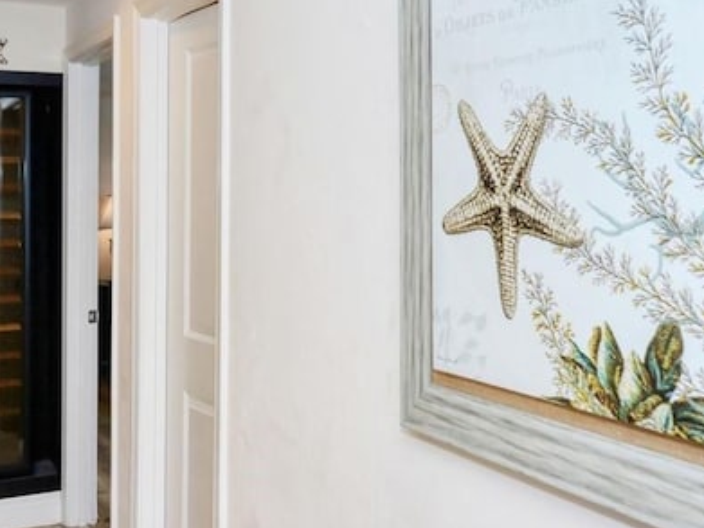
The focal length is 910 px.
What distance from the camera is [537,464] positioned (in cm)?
129

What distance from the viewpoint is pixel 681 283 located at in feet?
3.51

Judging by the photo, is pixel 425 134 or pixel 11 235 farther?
pixel 11 235

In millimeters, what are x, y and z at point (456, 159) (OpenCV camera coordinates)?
(162, -163, 1434)

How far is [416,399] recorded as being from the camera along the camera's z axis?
1.55 metres

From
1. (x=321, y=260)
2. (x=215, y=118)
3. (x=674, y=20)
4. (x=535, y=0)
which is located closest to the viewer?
(x=674, y=20)

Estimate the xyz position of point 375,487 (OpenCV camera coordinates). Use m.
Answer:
(0.04, 0.42, 1.71)

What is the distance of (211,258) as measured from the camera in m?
2.70

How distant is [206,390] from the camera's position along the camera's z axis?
2753 millimetres

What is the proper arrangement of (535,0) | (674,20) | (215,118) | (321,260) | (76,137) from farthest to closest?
(76,137), (215,118), (321,260), (535,0), (674,20)

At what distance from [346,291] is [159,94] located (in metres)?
1.53

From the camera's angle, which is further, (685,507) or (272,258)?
(272,258)

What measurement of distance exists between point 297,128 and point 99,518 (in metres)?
3.04

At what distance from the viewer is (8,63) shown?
161 inches

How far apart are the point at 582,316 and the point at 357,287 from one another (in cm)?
61

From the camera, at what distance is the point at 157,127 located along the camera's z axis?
3.05 meters

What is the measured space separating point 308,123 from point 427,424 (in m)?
0.72

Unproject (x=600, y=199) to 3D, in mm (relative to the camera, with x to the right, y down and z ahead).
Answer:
(314, -82, 1177)

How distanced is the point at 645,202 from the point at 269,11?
1234 mm

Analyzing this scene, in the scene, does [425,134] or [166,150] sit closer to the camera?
[425,134]

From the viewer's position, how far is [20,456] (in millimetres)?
4277

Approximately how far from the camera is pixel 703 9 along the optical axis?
1037 millimetres

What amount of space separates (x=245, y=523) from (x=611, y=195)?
146 cm
